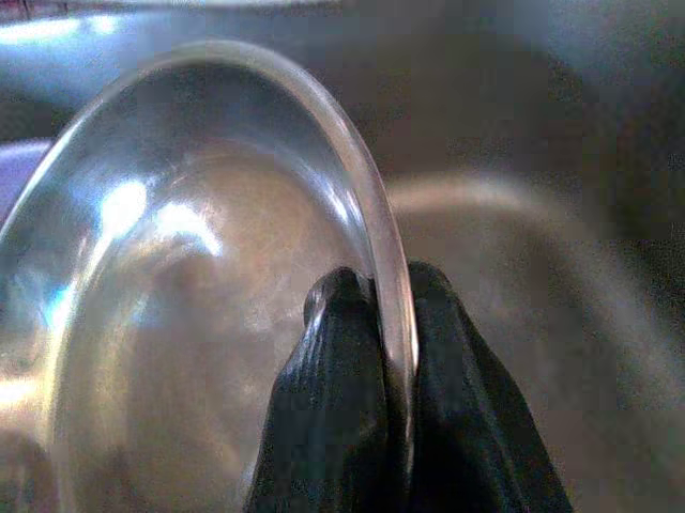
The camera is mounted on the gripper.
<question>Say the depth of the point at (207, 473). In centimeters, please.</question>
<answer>About 12.3cm</answer>
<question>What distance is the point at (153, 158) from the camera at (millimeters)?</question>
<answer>About 153mm</answer>
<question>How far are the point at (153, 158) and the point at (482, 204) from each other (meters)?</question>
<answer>About 0.202m</answer>
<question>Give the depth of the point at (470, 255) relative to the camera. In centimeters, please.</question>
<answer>About 27.4cm</answer>
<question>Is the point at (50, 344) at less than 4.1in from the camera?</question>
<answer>No</answer>
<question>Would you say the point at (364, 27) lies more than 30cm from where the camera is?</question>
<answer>No</answer>
